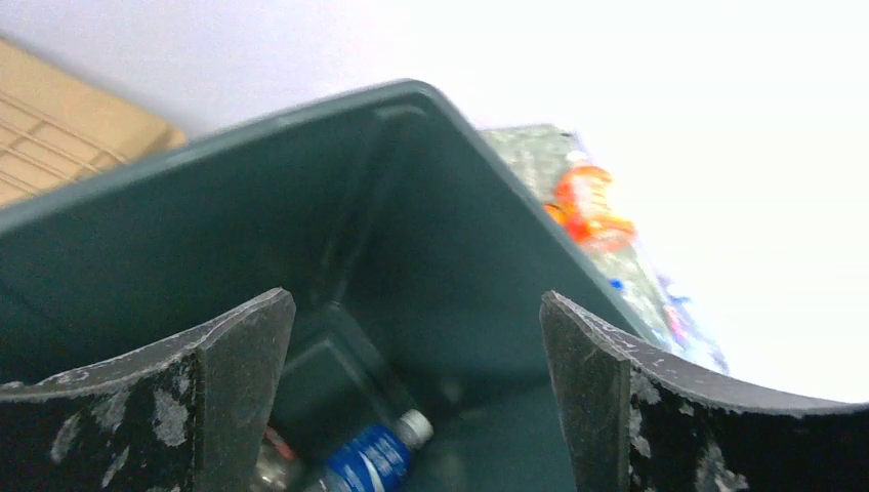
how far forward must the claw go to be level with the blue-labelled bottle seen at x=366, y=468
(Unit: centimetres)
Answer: 2.2 centimetres
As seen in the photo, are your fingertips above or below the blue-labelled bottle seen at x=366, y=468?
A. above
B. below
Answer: A
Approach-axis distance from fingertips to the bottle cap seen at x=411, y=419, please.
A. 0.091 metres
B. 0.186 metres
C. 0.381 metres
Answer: A
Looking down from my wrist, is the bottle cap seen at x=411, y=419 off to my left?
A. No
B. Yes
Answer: B
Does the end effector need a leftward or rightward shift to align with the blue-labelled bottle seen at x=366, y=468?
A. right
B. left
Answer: B
